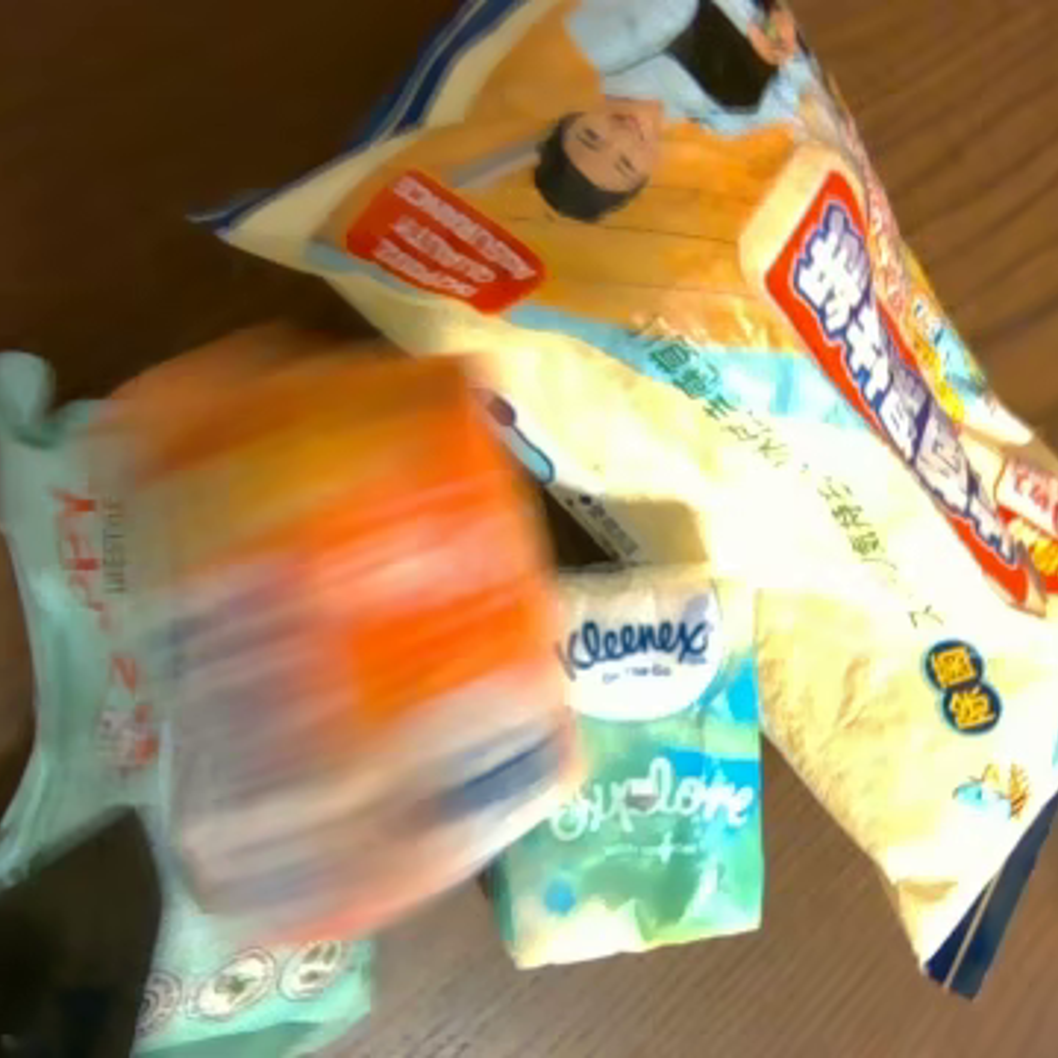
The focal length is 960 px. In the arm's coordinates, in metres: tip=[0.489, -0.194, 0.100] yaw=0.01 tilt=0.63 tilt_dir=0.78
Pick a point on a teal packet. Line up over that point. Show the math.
Teal packet: at (248, 997)
Where the gripper would land: (524, 823)
Error right in the picture ≈ -0.023 m
Error up in the picture ≈ -0.043 m
Picture right, in the arm's axes = (cos(yaw), sin(yaw)) = (cos(0.01), sin(0.01)) = (1.000, 0.010)
Picture up, in the arm's axes = (-sin(yaw), cos(yaw)) = (-0.010, 1.000)
Move = error right × picture right + error up × picture up = -0.023 × (1.000, 0.010) + (-0.043) × (-0.010, 1.000) = (-0.023, -0.043) m
Target = tip + move = (0.489, -0.194) + (-0.023, -0.043) = (0.466, -0.237) m
Distance to move = √((-0.023)² + (-0.043)²) = 0.049 m
Lined up before moving (within 0.02 m)? 0.049 ≥ 0.02, so no
